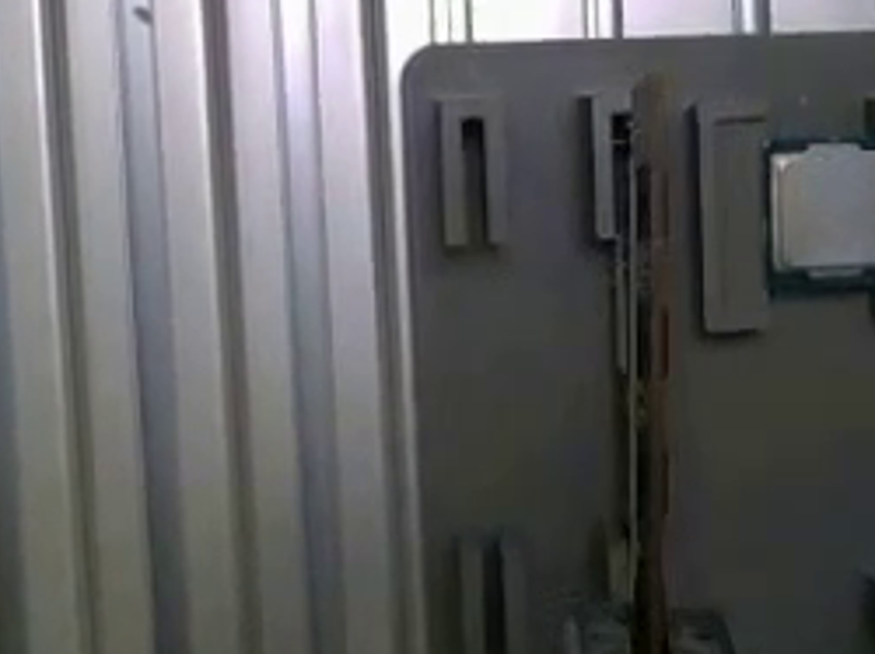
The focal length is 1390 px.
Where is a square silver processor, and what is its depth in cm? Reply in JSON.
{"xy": [834, 190], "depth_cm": 34.5}
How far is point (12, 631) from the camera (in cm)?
34.9
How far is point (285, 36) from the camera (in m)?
0.35
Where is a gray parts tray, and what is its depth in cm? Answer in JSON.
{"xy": [848, 417], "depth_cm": 36.0}
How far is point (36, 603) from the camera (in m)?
0.35
